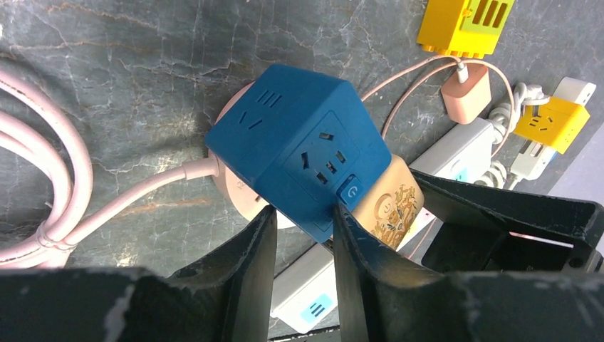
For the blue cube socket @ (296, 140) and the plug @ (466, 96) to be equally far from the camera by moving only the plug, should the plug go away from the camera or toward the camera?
toward the camera
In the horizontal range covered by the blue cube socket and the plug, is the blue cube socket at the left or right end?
left
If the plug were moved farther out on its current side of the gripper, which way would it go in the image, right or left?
right
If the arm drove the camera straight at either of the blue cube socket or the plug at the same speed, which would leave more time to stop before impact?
the plug
